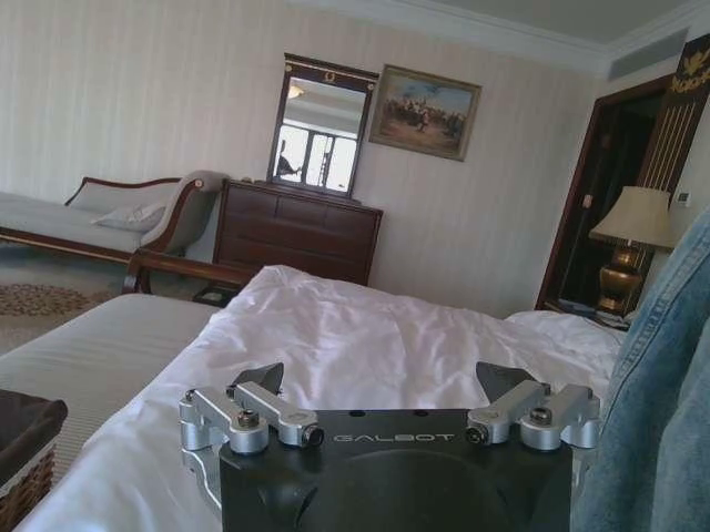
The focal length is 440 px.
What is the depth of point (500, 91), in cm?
337.6
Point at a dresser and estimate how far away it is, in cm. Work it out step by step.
Pixel: (272, 224)
Edge pixels: (219, 220), (375, 242)
Size in the image = √((375 - 219)² + (242 - 220)²) = 158 px
Real size ≈ 109.7 cm
Depth = focal length × real size / size in the image = 440 × 109.7 / 158 = 305.5 cm
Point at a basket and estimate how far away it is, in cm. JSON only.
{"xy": [33, 420], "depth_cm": 50.0}
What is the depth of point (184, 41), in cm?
319.3
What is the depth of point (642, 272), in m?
2.457
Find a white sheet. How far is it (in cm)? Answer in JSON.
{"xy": [356, 346], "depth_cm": 99.4}
